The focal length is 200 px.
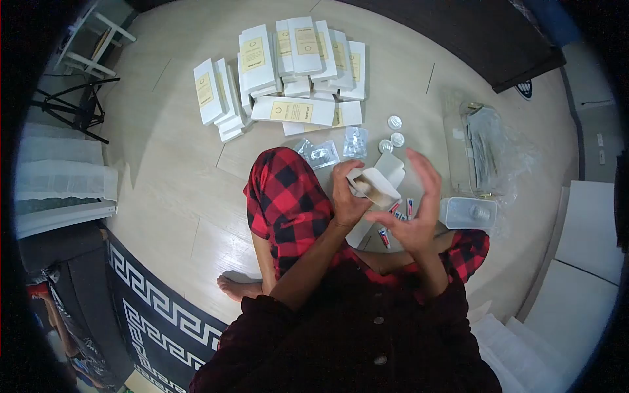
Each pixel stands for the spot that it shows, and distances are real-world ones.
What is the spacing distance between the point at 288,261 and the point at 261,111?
1.136 ft

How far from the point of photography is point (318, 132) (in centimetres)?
48.4

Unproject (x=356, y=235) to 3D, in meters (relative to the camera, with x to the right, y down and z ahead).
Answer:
(0.085, 0.086, 0.502)

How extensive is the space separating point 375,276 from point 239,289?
0.357 m

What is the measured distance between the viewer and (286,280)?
0.353m

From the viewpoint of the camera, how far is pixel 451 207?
1.570 ft

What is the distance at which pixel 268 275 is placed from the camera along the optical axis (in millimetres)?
450

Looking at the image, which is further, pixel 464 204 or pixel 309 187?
pixel 464 204

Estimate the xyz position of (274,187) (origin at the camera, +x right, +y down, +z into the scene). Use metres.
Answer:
(-0.096, -0.027, 0.387)

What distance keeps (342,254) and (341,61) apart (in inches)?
18.52

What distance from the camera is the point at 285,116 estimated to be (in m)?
0.431

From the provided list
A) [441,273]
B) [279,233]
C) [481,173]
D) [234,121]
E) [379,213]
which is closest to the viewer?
[379,213]

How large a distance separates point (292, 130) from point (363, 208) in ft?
0.858

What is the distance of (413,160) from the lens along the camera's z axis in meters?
0.201

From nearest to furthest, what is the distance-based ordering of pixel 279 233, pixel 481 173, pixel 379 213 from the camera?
pixel 379 213 → pixel 279 233 → pixel 481 173

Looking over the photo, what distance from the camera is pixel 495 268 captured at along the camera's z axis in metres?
0.578

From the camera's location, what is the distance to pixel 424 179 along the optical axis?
200 millimetres

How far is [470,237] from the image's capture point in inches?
16.60

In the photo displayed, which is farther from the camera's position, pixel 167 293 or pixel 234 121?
pixel 167 293

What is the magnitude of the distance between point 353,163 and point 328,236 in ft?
0.480

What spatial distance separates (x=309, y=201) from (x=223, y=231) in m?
0.286

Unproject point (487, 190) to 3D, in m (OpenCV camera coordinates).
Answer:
(0.519, -0.035, 0.479)

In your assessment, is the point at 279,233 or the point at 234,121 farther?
the point at 234,121
